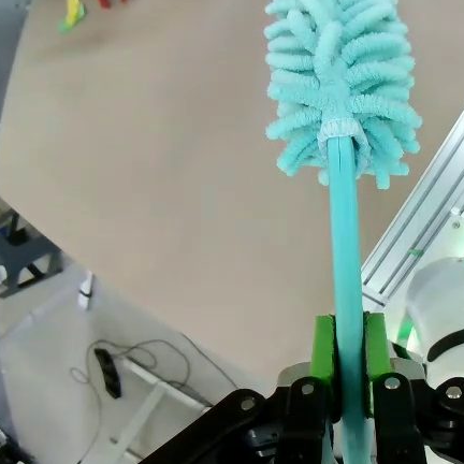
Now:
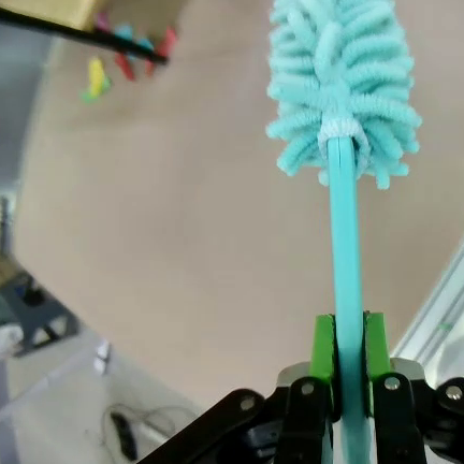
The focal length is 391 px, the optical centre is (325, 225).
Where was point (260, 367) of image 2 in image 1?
[230, 287]
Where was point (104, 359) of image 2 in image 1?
[88, 294]
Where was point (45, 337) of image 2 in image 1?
[29, 276]
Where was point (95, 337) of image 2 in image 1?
[79, 272]
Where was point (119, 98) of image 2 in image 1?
[94, 24]
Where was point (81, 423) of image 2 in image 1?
[67, 362]
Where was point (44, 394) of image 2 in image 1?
[31, 335]
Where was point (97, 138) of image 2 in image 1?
[72, 64]
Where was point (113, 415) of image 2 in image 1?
[96, 351]
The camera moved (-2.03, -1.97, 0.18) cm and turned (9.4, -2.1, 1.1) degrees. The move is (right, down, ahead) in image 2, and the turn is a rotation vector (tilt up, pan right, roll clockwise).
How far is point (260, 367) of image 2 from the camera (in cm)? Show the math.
Same point in image 1: (230, 287)
Lens distortion: too large to triangulate
Depth by eye: about 47.3 cm
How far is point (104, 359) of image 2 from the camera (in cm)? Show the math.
Same point in image 1: (88, 294)
Lens distortion: too large to triangulate
Depth by eye: about 162.1 cm
